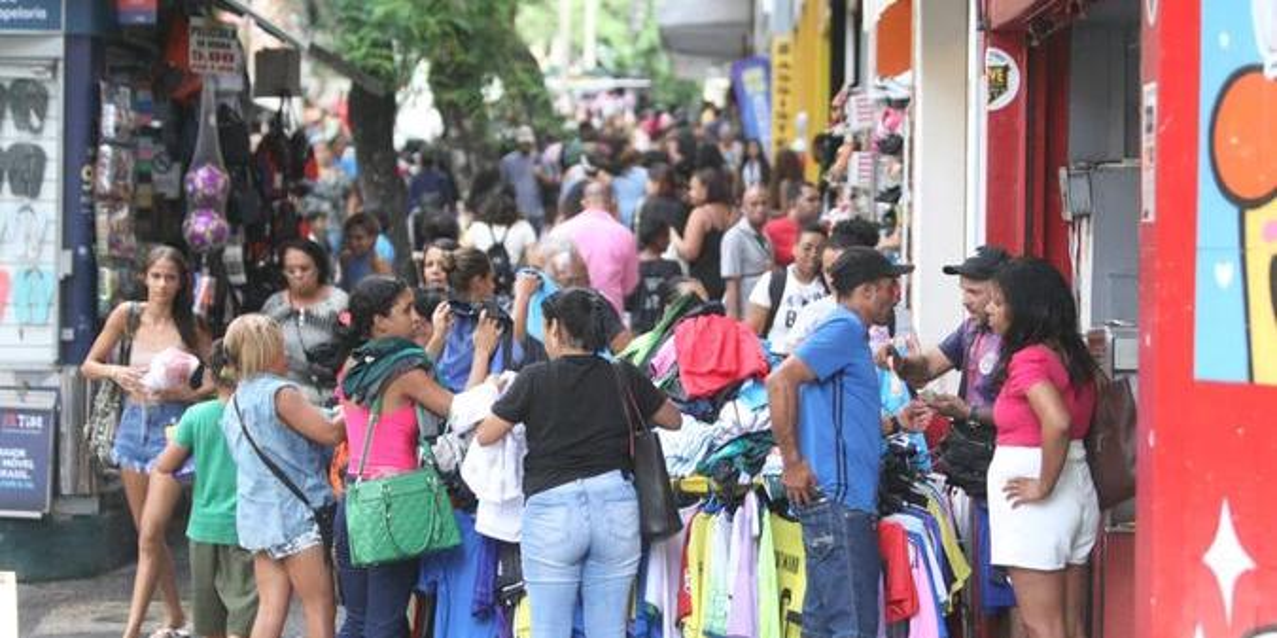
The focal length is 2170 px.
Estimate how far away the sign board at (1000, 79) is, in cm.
964.1
